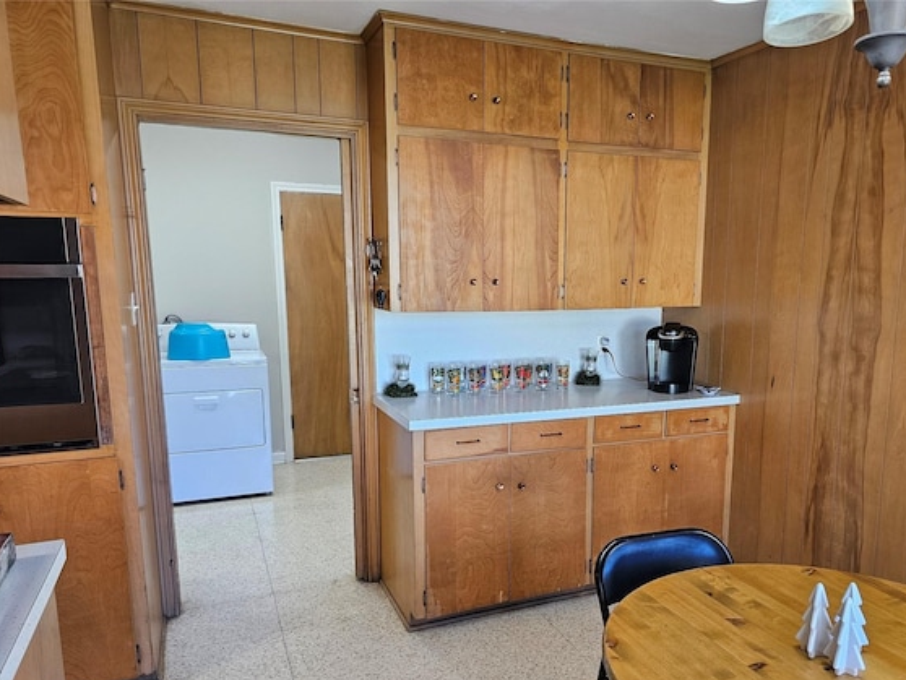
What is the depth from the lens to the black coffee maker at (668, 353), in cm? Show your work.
Edge pixels: (672, 322), (672, 394)
True size parallel to the image plane ≈ 34.1 cm
Size in pixels = 394 - 322 = 72 px
Focal length ≈ 690 px
Distance = focal length · true size / size in pixels = 690 · 34.1 / 72 = 326.8 cm
